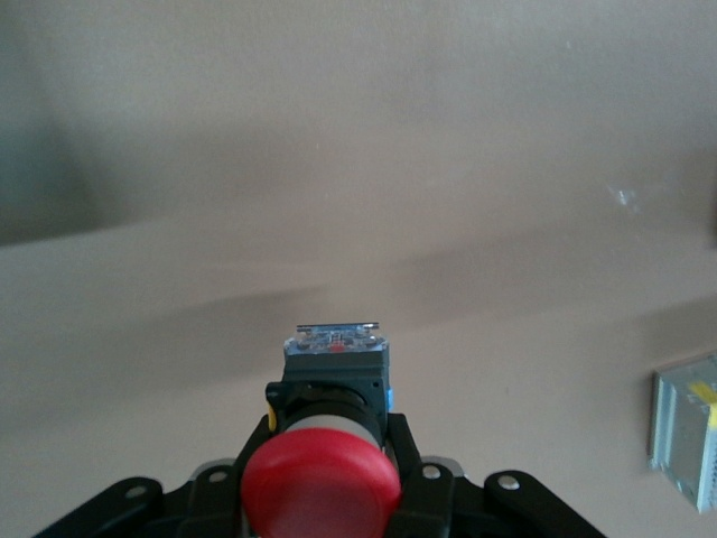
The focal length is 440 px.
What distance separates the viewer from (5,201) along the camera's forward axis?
19.5 cm

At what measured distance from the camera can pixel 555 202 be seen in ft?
0.765

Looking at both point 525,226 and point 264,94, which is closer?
point 264,94

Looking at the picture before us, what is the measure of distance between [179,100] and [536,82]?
0.541 ft

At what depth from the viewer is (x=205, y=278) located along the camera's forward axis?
8.77 inches

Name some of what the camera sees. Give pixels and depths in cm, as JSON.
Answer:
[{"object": "red button", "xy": [323, 480], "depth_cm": 10.3}]

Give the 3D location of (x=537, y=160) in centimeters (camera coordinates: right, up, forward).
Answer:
(9.0, 5.8, 22.3)

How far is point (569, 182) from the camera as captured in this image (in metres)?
0.230

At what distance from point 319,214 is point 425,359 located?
0.362ft

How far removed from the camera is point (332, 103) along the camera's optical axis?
0.198m

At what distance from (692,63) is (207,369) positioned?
0.979ft

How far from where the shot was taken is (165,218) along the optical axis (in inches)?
8.17

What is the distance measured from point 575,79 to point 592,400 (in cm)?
21.0

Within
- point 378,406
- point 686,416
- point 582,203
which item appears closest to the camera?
point 378,406

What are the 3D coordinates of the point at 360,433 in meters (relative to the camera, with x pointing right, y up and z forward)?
(-0.001, -0.044, 0.119)

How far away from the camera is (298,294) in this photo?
234 mm

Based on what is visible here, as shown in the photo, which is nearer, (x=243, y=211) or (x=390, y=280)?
(x=243, y=211)

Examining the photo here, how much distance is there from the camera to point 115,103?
0.186 m
